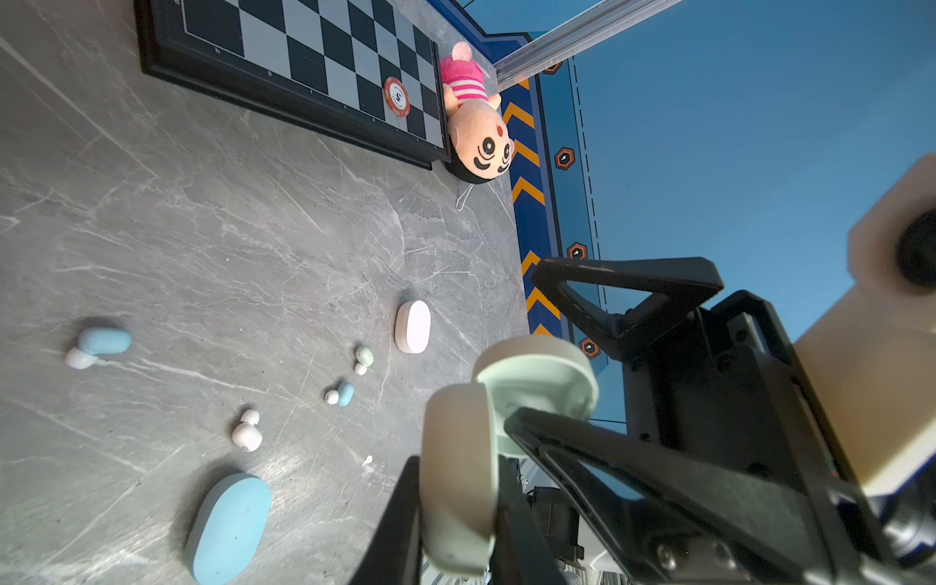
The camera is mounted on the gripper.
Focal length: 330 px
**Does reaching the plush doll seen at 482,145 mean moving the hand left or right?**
Right

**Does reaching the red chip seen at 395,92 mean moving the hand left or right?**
Left

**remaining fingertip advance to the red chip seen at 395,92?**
370 millimetres

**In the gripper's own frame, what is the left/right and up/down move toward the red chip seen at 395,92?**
Left: 65 millimetres; up: 105 millimetres

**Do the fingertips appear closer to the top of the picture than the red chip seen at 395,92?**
No

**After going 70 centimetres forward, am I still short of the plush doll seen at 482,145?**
No

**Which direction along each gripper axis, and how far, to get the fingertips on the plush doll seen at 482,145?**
Right: 44 millimetres; up: 47 millimetres; forward: 439 millimetres

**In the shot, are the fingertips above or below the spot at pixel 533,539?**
Above

